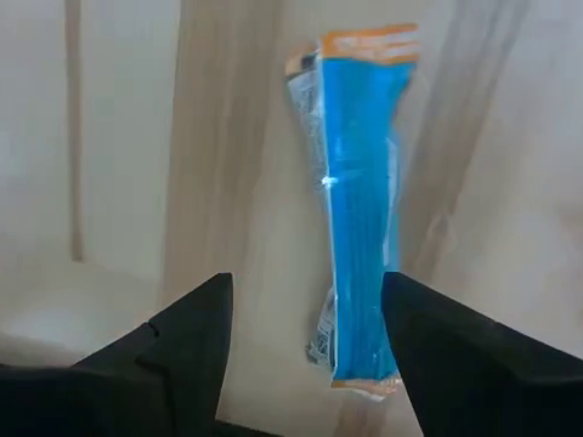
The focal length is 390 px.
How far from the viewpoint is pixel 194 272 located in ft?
0.544

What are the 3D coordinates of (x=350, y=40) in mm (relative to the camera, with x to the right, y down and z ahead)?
(19, -57, 128)

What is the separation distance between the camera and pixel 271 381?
0.595 feet

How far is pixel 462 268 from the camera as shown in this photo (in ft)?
0.505

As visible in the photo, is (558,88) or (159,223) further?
(159,223)

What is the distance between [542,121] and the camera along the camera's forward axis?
0.135m

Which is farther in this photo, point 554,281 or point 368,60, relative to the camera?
point 554,281

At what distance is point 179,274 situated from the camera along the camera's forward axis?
0.547 feet

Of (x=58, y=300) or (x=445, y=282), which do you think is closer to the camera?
(x=445, y=282)

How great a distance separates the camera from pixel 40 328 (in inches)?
7.28

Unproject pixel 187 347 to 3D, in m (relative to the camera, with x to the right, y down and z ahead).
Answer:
(-0.018, 0.022, 0.067)

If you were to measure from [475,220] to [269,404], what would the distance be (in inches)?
4.85

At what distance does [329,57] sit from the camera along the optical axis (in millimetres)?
120

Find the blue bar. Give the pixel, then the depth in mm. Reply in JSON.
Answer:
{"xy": [360, 199], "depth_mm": 127}

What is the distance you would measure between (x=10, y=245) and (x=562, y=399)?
0.202 m

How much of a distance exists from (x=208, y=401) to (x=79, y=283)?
12.3 cm

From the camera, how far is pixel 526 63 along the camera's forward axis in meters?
0.129
